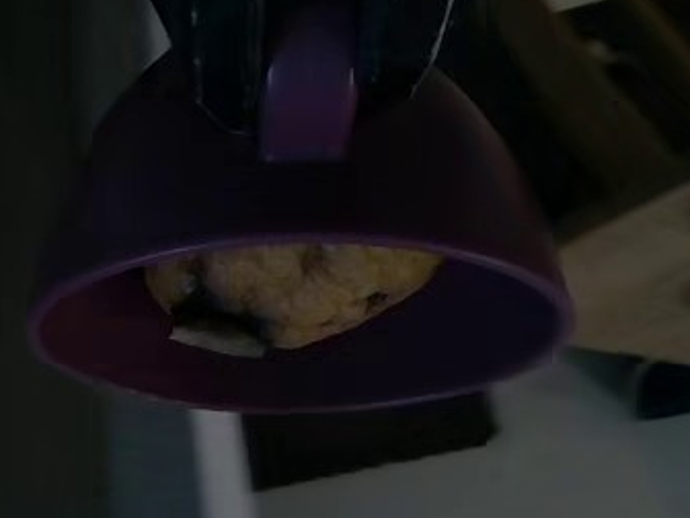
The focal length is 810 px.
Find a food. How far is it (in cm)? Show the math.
Position in the image: (235, 301)
Edges: (165, 308), (423, 285)
Span in pixels = √((423 - 165)² + (308 - 285)²) = 259 px
True span ≈ 5.1 cm
Depth = focal length × true span / span in pixels = 810 × 5.1 / 259 = 15.9 cm
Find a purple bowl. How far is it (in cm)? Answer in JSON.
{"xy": [212, 179], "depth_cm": 9.8}
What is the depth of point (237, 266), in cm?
15.3
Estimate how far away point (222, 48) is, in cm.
8.3
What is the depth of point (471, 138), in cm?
12.0
